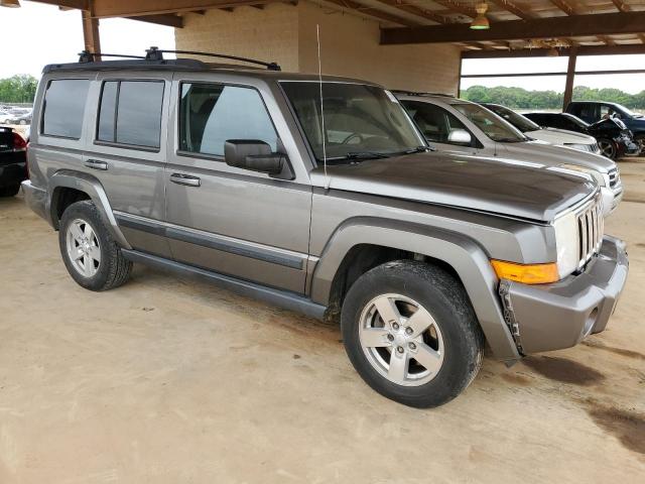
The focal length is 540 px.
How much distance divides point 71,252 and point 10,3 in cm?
698

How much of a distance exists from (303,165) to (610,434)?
211cm

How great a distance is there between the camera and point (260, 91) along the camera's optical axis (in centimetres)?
324

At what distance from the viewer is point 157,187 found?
3.73 m

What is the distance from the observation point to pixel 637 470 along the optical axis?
2420 mm

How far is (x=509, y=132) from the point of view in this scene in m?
7.50

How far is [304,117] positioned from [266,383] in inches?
62.4

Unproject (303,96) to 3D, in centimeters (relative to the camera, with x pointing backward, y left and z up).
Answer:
(-334, 12, 90)

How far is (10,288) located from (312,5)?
401 inches

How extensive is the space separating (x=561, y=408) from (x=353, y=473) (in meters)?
1.27

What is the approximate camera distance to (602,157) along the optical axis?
24.2 ft

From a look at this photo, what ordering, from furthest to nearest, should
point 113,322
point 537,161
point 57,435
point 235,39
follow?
point 235,39 → point 537,161 → point 113,322 → point 57,435

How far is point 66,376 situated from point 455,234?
2381 millimetres

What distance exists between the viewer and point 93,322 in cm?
395

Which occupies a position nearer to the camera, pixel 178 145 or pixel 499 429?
pixel 499 429

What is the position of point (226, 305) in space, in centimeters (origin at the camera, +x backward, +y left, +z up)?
(-426, 76, -50)

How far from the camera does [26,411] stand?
2.82 m

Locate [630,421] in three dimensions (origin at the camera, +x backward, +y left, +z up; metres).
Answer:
(-2.78, -1.59, -0.93)

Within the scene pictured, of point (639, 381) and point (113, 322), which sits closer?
point (639, 381)

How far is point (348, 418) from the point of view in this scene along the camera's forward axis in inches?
110

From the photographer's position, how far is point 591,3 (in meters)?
12.9

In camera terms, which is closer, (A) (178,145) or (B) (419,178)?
(B) (419,178)

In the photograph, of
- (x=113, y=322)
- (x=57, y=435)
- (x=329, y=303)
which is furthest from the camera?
(x=113, y=322)
